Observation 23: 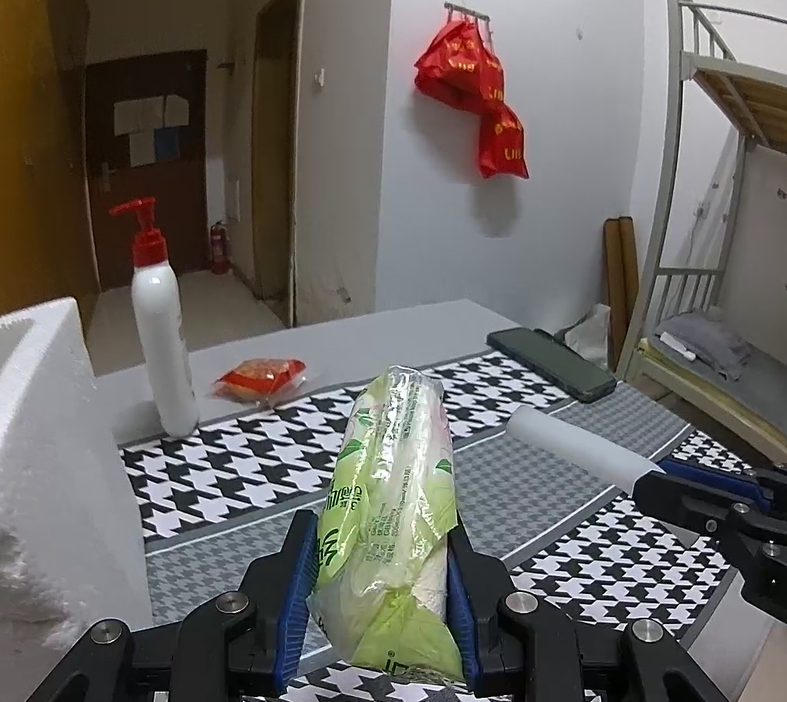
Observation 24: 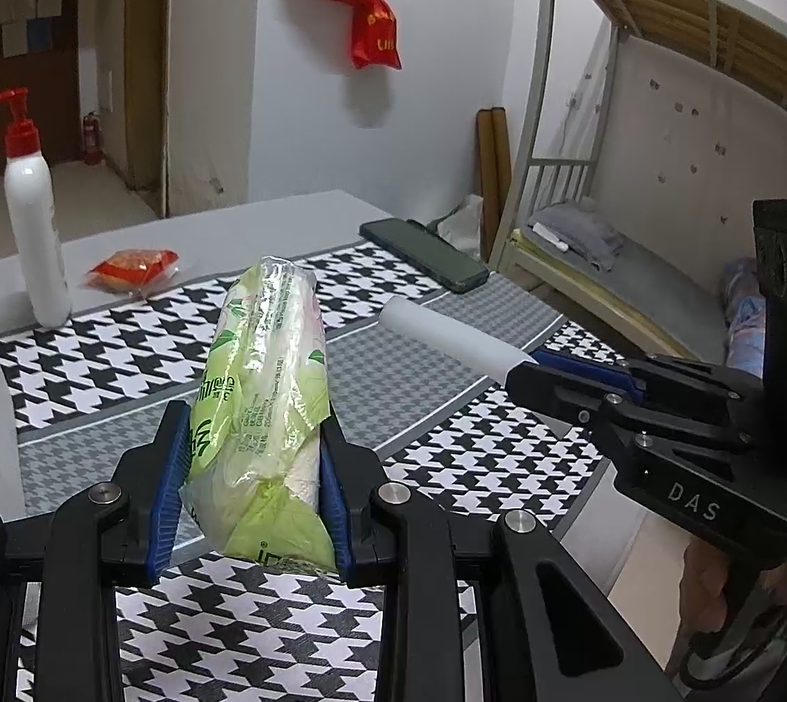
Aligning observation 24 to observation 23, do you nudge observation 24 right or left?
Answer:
Right.
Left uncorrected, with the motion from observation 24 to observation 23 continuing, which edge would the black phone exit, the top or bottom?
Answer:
Bottom.
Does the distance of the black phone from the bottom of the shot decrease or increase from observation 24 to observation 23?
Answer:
Decrease.
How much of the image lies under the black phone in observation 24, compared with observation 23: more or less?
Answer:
More.
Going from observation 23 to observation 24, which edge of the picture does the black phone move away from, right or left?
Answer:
Right.
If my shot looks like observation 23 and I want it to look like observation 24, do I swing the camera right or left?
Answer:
Right.
